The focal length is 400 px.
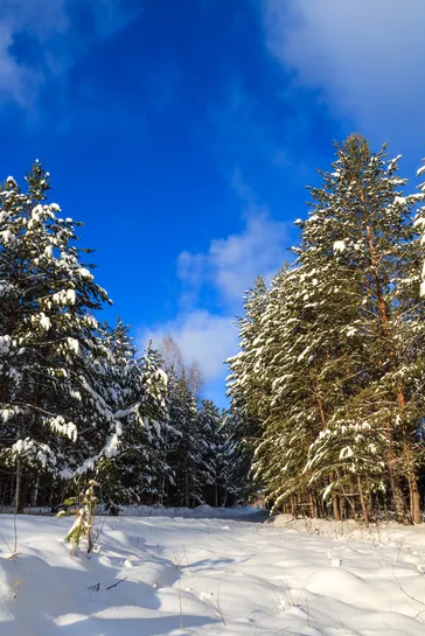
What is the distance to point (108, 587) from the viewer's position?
3.26m

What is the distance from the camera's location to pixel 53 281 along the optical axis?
37.7 feet

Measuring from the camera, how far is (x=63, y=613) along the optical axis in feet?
8.50

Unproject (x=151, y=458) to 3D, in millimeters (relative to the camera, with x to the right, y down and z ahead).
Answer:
(-2876, 6571, 18715)

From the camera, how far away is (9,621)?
2.21 m

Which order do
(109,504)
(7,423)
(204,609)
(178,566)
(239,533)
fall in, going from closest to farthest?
1. (204,609)
2. (178,566)
3. (239,533)
4. (7,423)
5. (109,504)

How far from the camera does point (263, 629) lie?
280 centimetres

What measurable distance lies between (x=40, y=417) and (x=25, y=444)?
1.23m

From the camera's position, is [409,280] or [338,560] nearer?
[338,560]

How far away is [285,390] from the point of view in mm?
14647

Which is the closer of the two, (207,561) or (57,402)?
(207,561)

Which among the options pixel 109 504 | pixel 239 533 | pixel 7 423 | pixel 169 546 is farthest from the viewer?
pixel 109 504

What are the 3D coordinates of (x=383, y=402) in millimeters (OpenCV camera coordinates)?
(4537, 2233, 10725)

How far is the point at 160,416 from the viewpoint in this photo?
12675mm

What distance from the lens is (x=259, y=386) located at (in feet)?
57.2

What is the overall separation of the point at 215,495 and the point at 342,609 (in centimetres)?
4406

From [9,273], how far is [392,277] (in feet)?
37.4

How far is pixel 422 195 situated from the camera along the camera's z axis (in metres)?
11.7

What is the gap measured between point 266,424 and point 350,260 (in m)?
8.92

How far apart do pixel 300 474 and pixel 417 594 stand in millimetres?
9514

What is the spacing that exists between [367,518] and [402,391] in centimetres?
369

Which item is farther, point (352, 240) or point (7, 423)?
point (352, 240)

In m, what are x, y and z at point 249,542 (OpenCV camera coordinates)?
(0.63, 3.84, 6.86)
